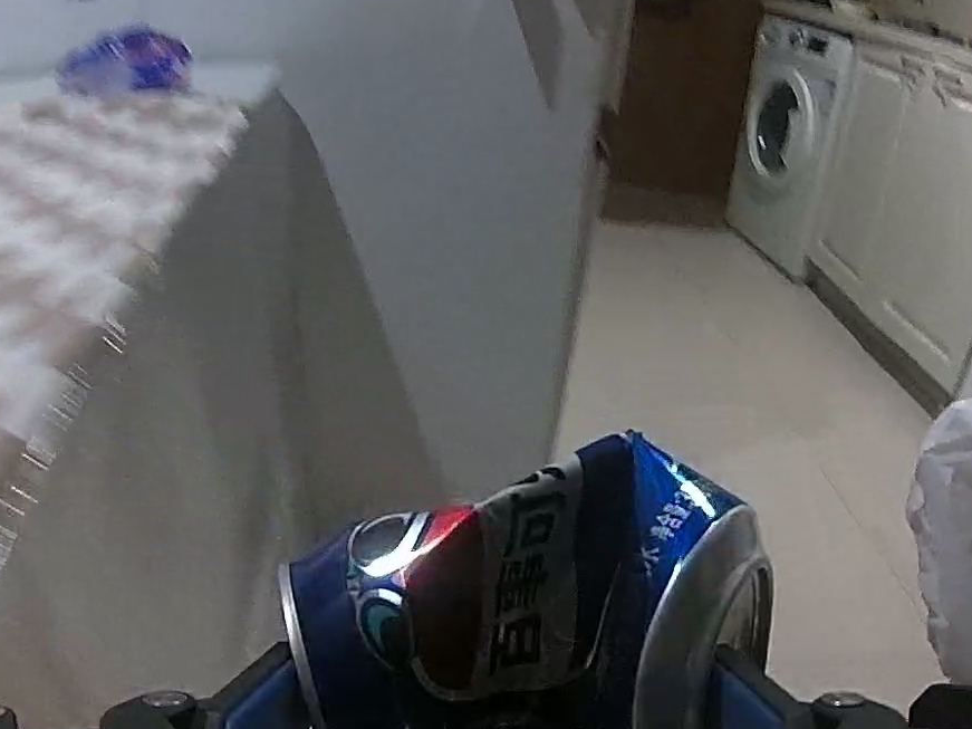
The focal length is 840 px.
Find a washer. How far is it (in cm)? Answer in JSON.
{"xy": [788, 126], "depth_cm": 246.3}
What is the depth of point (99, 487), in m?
0.290
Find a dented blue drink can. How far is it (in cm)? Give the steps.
Location: (503, 665)
Endpoints: (305, 695), (771, 612)
Apparent span = √((771 - 305)² + (695 - 612)²) = 473 px
Real span ≈ 7.6 cm
Distance = focal length × real span / apparent span = 840 × 7.6 / 473 = 13.5 cm
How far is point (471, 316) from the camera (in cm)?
115.5
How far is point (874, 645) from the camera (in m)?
1.265
